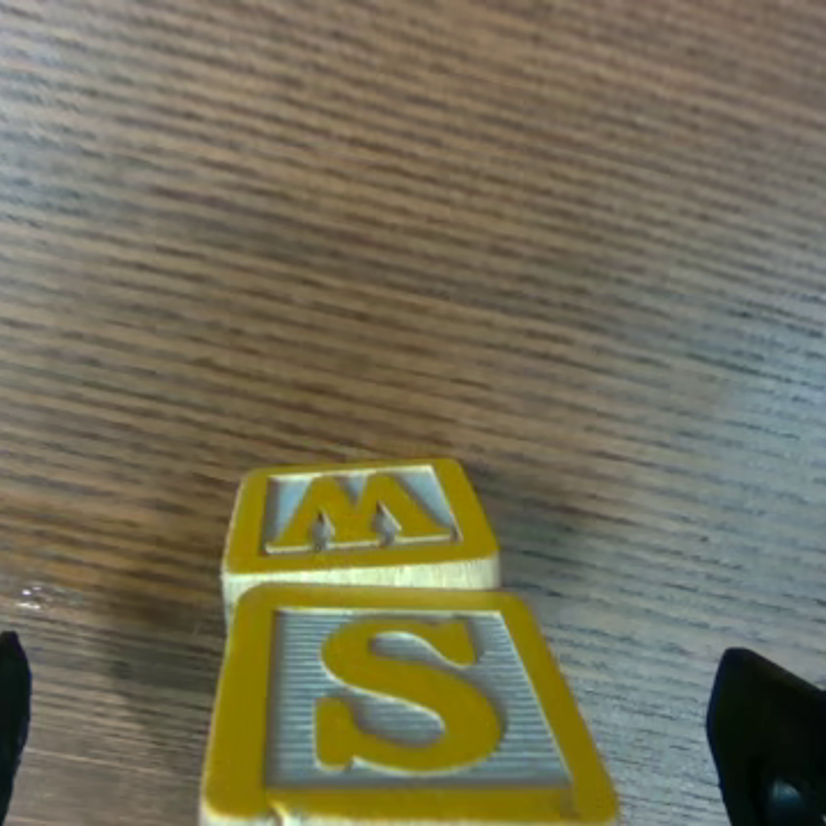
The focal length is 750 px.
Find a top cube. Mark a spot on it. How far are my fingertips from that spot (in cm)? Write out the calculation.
Where the fingertips would meet: pixel (367, 684), depth ≈ 9.5 cm
Top cube: pixel (372, 524), depth ≈ 8.8 cm
Forward = object depth − fingertip depth = 8.8 − 9.5 = -0.7 cm
Right of the fingertips ≈ 0.1 cm
Down from the fingertips ≈ -2.1 cm
Distance = √(forward² + right² + down²) = √((-0.7)² + 0.1² + (-2.1)²) = 2.2 cm
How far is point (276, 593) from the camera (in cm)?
7.7
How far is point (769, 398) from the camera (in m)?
0.106
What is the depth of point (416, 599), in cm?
7.6
